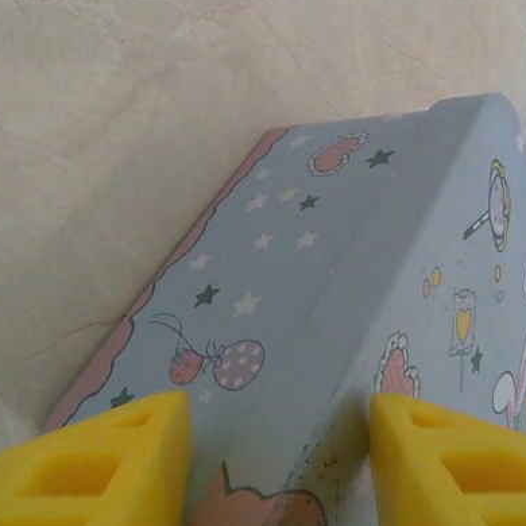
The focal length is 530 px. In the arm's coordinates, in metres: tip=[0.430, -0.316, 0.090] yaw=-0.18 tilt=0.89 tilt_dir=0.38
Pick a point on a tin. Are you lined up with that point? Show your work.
Tin: at (391, 247)
Spot straight below the gripper: (280, 421)
Error right in the image: about 0.024 m
Error up in the image: about 0.029 m
Image right, in the arm's axes = (cos(yaw), sin(yaw)) = (cos(-0.18), sin(-0.18)) = (0.984, -0.179)
Image up, in the arm's axes = (-sin(yaw), cos(yaw)) = (0.179, 0.984)
Move = error right * image right + error up * image up = 0.024 * (0.984, -0.179) + 0.029 * (0.179, 0.984) = (0.029, 0.024) m
Target = tip + move = (0.430, -0.316) + (0.029, 0.024) = (0.459, -0.292) m
Length of the move = sqrt(0.029^2 + 0.024^2) = 0.038 m
Lined up (within 0.02 m)? 0.038 >= 0.02, so no
